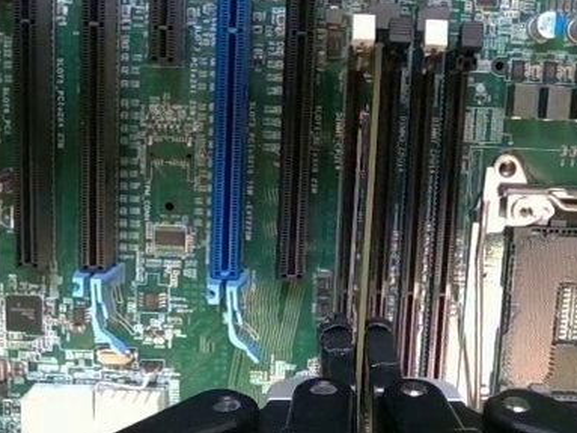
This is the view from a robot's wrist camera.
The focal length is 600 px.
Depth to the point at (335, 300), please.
Roughly 19.6 centimetres
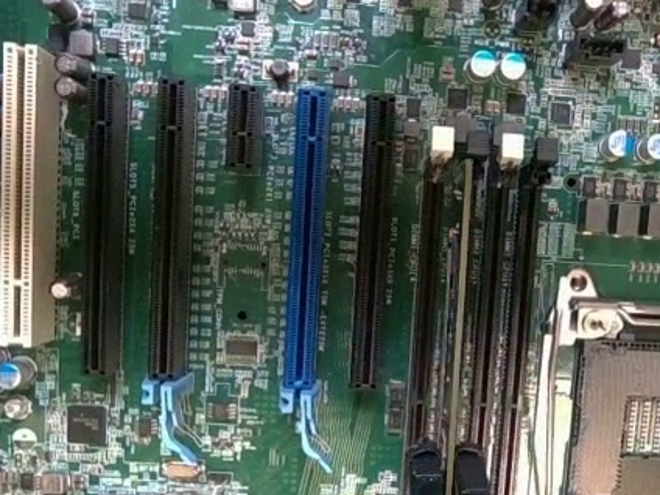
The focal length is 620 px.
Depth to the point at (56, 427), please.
Roughly 20.0 centimetres
